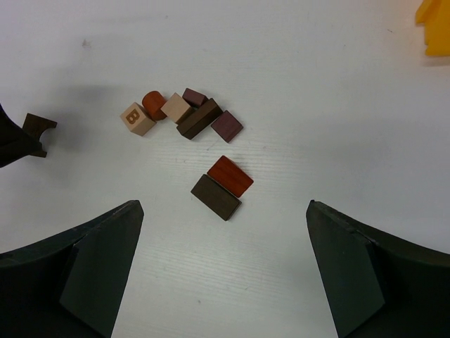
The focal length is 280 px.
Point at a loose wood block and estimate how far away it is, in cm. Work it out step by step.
Location: (178, 113)
Edge pixels: (168, 100), (185, 118)
Size in pixels = sqrt((185 - 168)^2 + (118 - 100)^2) = 25 px
Actual size ≈ 3.3 cm
Depth = focal length * actual size / size in pixels = 280 * 3.3 / 25 = 37.0 cm
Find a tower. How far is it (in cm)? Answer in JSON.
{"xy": [221, 186], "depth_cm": 34.6}
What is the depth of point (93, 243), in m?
0.096
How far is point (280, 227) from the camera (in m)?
0.334
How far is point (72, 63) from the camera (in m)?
0.438
